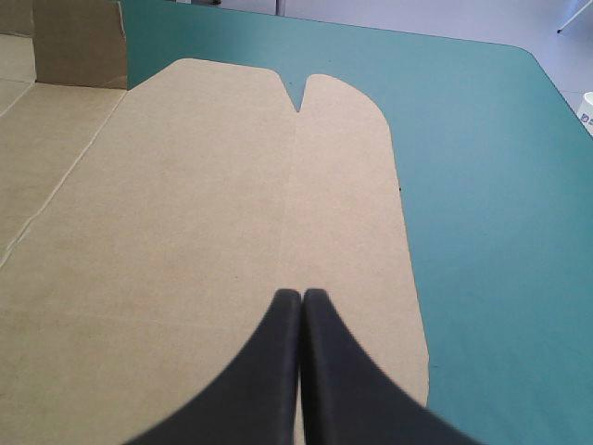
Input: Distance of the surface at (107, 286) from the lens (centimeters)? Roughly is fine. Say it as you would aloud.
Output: thirty-one centimetres
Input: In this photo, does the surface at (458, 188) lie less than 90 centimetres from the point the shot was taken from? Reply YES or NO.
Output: YES
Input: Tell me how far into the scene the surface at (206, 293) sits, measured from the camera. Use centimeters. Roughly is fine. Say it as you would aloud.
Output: thirty-one centimetres
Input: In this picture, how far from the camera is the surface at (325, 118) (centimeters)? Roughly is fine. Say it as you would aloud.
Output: fifty centimetres
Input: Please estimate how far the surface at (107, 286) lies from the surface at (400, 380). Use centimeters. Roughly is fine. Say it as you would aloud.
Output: twenty centimetres
